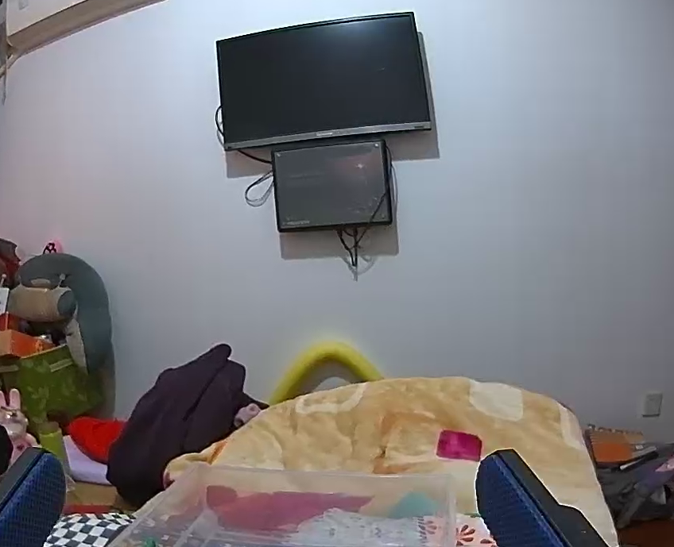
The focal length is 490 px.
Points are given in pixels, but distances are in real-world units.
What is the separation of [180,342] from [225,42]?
1.180 m

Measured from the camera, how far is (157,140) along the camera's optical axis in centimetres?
180.6

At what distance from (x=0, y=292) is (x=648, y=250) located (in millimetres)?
2537

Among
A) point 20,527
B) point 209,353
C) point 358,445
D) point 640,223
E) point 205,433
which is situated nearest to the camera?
point 20,527

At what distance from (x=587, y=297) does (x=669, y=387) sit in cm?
54.4

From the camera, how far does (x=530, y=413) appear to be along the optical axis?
909 millimetres

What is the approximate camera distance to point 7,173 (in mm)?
1918

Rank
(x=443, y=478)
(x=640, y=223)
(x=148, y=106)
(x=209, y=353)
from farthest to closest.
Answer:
(x=148, y=106) > (x=640, y=223) > (x=209, y=353) > (x=443, y=478)

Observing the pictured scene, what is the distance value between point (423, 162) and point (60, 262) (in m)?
1.478

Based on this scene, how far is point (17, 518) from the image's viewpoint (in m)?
0.075

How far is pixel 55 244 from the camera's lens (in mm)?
1902

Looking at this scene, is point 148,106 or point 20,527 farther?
point 148,106

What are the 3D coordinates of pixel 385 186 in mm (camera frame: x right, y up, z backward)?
(163, 288, -1622)

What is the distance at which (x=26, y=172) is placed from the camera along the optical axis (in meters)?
1.904

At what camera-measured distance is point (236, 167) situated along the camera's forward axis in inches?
69.68

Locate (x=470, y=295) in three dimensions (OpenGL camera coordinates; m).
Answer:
(0.471, -0.071, -1.682)

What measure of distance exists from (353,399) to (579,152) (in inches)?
49.04

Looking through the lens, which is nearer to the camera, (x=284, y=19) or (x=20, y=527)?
(x=20, y=527)

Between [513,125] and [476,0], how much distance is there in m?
0.504

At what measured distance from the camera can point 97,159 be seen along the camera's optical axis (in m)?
1.850

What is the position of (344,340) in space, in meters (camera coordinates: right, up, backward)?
(0.028, -0.239, -1.762)

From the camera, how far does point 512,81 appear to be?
5.243 feet

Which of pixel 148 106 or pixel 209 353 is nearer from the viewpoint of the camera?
pixel 209 353
